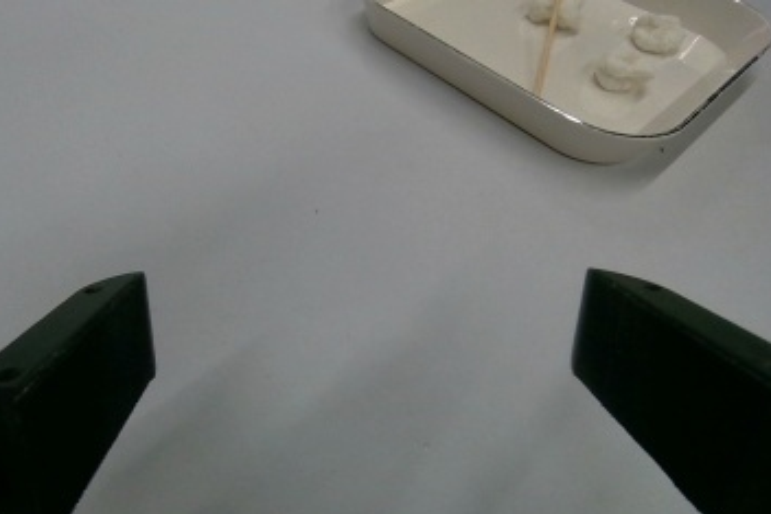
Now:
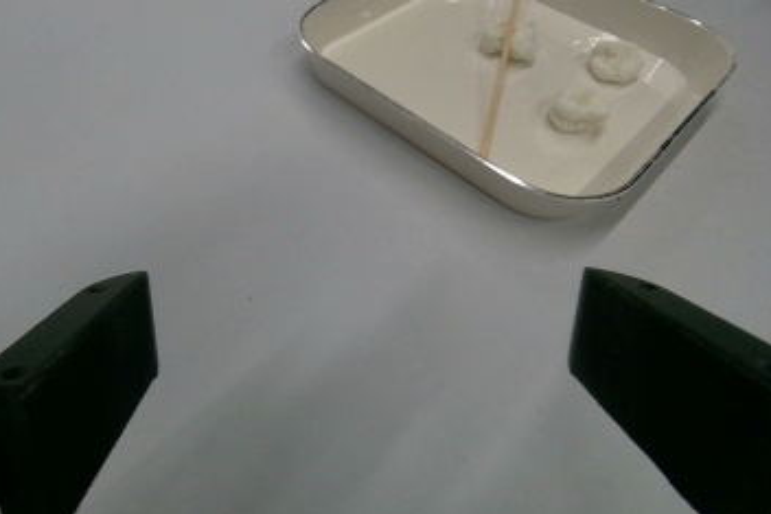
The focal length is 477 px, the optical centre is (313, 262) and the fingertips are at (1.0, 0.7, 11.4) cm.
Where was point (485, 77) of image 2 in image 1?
[533, 43]
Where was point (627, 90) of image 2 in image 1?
[668, 61]
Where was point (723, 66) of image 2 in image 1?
[763, 39]
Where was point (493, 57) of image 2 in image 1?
[541, 26]
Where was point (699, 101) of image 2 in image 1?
[740, 67]
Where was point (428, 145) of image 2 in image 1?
[483, 90]
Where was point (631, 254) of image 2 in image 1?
[675, 203]
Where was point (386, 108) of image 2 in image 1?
[445, 53]
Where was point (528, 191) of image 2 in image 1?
[581, 128]
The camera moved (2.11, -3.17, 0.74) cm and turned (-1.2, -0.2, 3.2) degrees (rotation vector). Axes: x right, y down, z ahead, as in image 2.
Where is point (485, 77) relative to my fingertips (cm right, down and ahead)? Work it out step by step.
In image 1: (533, 43)
Lens distortion: small
Without the rotation = (533, 43) rotated by (1.2, 0.2, -3.2) degrees = (524, 18)
Disparity in y = 18 − 77 = -59 px
Pixels from centre = 18 − 262 = -244 px
Depth = (focal length × move down − pixels from centre × move ahead) / disparity = (477 × (-3.17) − (-244) × 0.74) / (-59) = (-1512.09 − (-180.56)) / (-59) = -1331.53 / (-59) = 22.6 cm
Right of the camera = (x − centre x) × depth / focal length = (485 − 313) × 22.6 / 477 = 8.1 cm
Down from the camera = (y − centre y) × depth / focal length = (77 − 262) × 22.6 / 477 = -8.8 cm
Offset = (right, down, depth) − fingertips = (8.1, -8.8, 22.6) − (1.0, 0.7, 11.4) = (7.1, -9.5, 11.2) cm
Would the fingertips close on that exact spot? no
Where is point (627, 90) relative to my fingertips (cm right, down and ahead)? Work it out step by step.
In image 1: (668, 61)
Lens distortion: small
Without the rotation = (668, 61) rotated by (1.2, 0.2, -3.2) degrees = (662, 29)
Disparity in y = 29 − 90 = -61 px
Pixels from centre = 29 − 262 = -233 px
Depth = (focal length × move down − pixels from centre × move ahead) / disparity = (477 × (-3.17) − (-233) × 0.74) / (-61) = (-1512.09 − (-172.42)) / (-61) = -1339.67 / (-61) = 22.0 cm
Right of the camera = (x − centre x) × depth / focal length = (627 − 313) × 22.0 / 477 = 14.5 cm
Down from the camera = (y − centre y) × depth / focal length = (90 − 262) × 22.0 / 477 = -7.9 cm
Offset = (right, down, depth) − fingertips = (14.5, -7.9, 22.0) − (1.0, 0.7, 11.4) = (13.5, -8.6, 10.6) cm
Would the fingertips close on that exact spot? no
